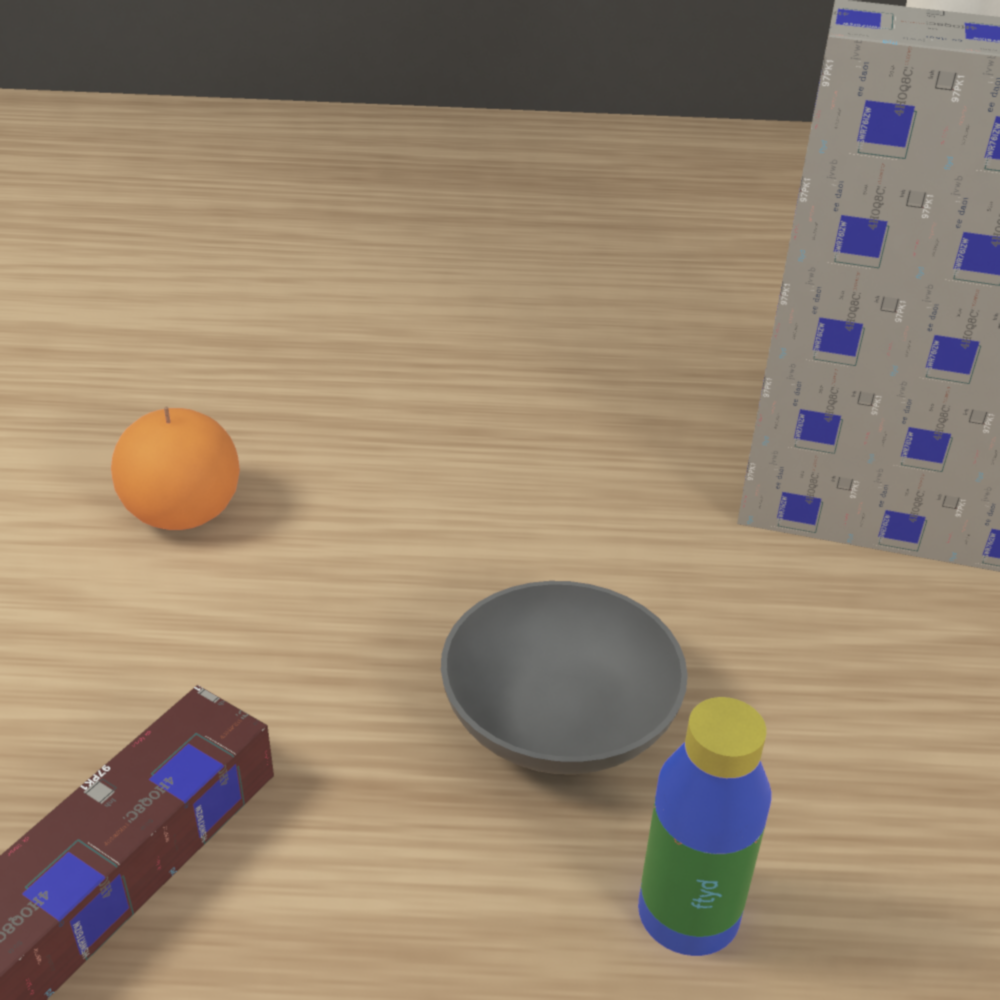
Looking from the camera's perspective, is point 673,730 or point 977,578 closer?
point 673,730

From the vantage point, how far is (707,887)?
1.749 feet

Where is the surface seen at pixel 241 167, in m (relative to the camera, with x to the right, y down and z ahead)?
(-0.229, -0.295, 1.155)

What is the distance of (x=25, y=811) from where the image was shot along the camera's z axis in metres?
0.614

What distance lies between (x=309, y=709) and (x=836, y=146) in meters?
0.385

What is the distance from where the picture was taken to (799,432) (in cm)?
74.0

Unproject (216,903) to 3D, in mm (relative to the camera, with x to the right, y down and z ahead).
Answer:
(-126, 180, 579)

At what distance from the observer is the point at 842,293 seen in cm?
68.1

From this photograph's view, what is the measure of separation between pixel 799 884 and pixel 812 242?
0.317 metres

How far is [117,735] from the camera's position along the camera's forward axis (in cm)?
65.1

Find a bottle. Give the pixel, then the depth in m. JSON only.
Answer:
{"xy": [706, 830], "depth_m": 0.511}

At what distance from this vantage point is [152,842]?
1.850ft

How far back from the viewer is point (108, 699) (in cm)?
67.0

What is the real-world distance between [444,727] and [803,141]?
79.5 cm

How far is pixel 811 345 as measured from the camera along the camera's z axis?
0.704m

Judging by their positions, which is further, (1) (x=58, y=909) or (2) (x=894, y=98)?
(2) (x=894, y=98)

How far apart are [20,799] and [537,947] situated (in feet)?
0.839

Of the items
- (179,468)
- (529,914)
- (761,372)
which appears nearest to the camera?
(529,914)
